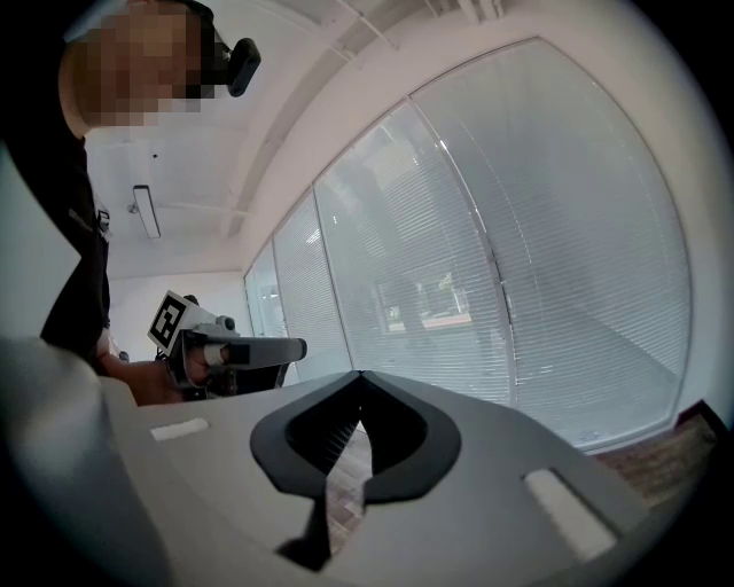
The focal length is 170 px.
| the spot at pixel (405, 347) observed depth | 98.6cm |
| line length the spot at pixel (252, 328) to the spot at pixel (258, 296) | 94.6cm |
| measured depth of the spot at pixel (366, 295) | 114.8cm |
| the spot at pixel (289, 255) to the spot at pixel (405, 347) straight line | 148.7cm |
| the spot at pixel (252, 328) observed depth | 303.6cm |
| the spot at pixel (258, 296) depth from viewpoint | 256.5cm |
| farther of the spot at pixel (289, 255) and the spot at pixel (460, 159) | the spot at pixel (289, 255) |
| the spot at pixel (390, 266) camera range | 102.3cm |
